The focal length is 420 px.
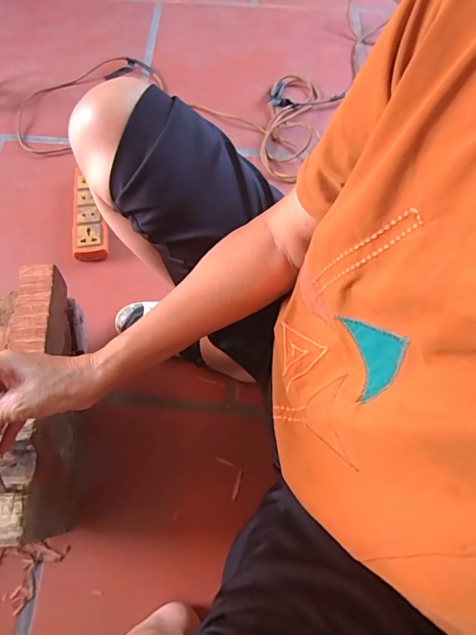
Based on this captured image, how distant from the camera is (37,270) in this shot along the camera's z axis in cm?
47.8

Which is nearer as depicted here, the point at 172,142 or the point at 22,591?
the point at 172,142

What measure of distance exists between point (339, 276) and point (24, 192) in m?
0.715

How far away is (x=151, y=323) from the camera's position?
0.383 metres

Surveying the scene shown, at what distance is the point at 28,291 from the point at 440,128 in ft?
1.424

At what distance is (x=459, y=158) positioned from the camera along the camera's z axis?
0.220 m

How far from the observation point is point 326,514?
312 mm

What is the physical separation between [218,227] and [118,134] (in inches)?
5.11

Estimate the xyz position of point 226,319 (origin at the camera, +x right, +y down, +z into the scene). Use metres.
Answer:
(-0.014, -0.002, 0.410)

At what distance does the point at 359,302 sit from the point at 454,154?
11.4cm

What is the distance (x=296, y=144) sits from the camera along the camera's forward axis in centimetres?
86.9

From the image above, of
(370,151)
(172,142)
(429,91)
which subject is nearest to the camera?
(429,91)

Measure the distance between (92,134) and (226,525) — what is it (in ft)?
1.713

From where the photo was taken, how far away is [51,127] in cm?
81.3

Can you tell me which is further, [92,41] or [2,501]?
[92,41]

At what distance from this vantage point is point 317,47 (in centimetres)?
98.9

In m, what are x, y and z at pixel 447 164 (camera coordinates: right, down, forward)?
(0.105, -0.081, 0.226)

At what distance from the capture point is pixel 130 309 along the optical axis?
68.5 cm

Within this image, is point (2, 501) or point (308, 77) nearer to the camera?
point (2, 501)

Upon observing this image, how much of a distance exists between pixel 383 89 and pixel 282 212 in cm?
14.5

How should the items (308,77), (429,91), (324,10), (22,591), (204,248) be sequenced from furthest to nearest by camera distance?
1. (324,10)
2. (308,77)
3. (22,591)
4. (204,248)
5. (429,91)

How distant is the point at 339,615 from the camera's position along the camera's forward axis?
31.3 cm

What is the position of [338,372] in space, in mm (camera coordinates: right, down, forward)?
(72, 37, 344)
